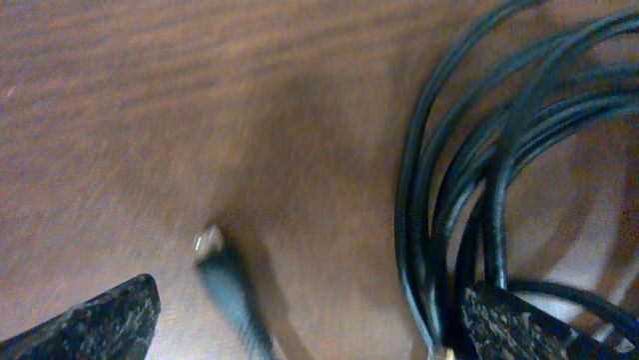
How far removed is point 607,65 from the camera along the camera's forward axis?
0.121 metres

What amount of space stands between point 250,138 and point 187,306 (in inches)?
2.74

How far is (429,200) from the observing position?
12.3cm

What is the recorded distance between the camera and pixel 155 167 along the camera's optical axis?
0.414 feet

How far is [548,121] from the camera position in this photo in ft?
0.389

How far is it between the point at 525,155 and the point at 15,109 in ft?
0.652

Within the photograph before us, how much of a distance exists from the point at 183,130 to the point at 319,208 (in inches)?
2.40

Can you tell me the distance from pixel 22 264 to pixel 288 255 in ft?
0.346

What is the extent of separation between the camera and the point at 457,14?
0.124m

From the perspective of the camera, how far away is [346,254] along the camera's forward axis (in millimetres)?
124

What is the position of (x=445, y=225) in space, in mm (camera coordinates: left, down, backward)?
(-46, 16, -118)

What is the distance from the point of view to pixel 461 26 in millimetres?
124

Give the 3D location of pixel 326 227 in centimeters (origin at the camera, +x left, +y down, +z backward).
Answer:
(-0.3, 1.8, -12.4)

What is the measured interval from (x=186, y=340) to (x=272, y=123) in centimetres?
9.0

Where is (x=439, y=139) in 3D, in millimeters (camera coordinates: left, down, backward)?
(-45, -15, -122)

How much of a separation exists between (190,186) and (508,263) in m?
0.126

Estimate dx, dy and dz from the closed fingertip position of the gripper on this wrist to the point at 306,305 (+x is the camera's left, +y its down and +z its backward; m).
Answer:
(0.005, 0.014, -0.029)

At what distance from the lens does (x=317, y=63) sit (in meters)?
0.125

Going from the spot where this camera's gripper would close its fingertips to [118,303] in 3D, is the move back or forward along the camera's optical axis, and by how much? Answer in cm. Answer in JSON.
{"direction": "back", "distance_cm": 2.0}

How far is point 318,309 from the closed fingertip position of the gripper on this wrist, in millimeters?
33

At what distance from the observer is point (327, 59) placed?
0.125 m

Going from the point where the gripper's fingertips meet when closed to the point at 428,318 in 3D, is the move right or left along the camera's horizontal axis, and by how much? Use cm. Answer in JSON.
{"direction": "right", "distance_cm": 4.0}
